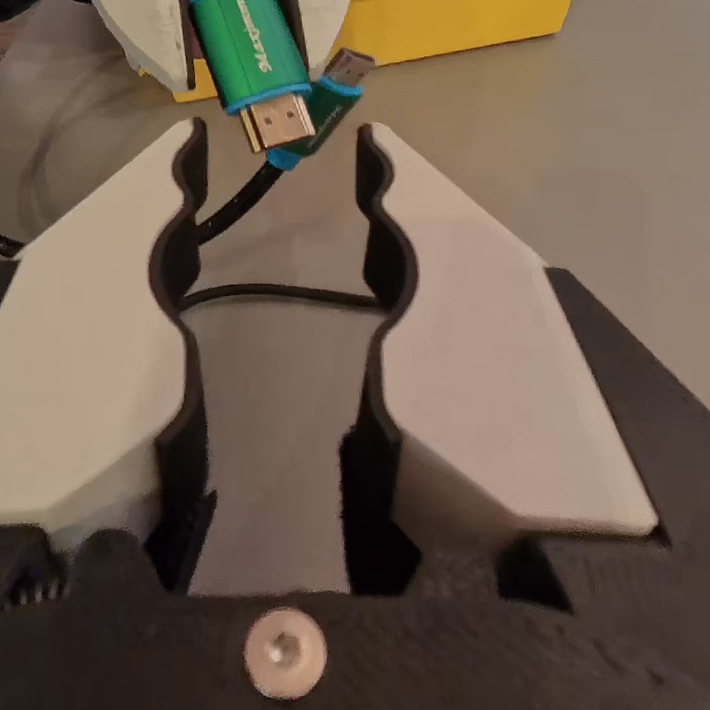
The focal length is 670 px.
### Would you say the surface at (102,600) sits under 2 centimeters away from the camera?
Nope.

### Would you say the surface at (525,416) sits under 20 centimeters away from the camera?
Yep.

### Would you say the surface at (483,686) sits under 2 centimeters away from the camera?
Nope.

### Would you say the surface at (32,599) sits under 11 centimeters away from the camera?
Yep.

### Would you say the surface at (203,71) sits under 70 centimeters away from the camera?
Yep.

